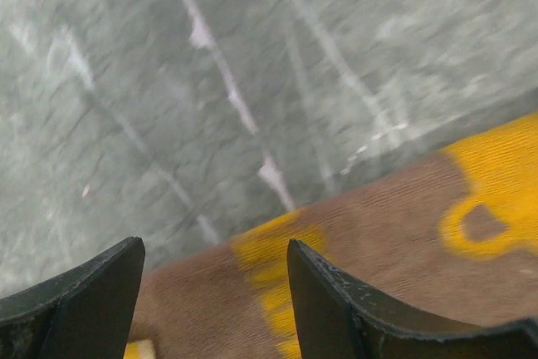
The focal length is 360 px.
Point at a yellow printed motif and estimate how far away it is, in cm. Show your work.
Position in the image: (516, 161)
Edges: (510, 122), (510, 250)
Size in pixels = 250 - 122 = 128 px
Real size: about 5.8 cm
Depth = focal length * real size / size in pixels = 360 * 5.8 / 128 = 16.3 cm
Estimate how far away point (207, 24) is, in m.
0.166
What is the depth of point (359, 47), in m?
0.166
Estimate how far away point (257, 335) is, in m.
0.169
